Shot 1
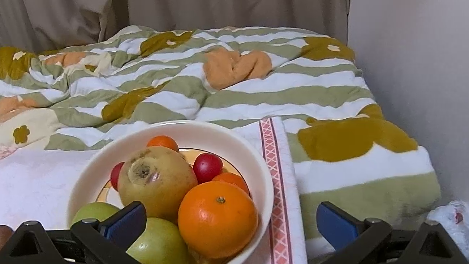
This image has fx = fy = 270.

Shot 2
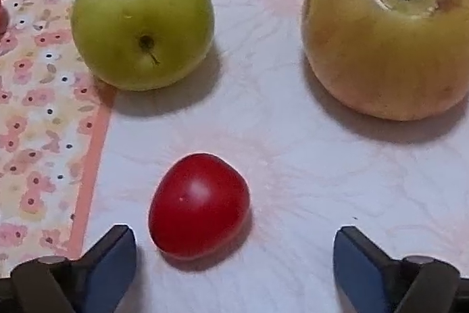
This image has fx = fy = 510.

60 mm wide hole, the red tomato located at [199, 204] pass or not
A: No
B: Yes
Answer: B
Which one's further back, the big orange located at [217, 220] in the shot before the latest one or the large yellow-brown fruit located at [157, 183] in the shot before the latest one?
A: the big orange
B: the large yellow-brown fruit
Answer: B
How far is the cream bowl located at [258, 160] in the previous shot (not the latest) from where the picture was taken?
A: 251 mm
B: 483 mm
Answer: A
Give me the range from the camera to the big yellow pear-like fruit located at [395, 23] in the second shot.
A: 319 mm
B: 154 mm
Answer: B
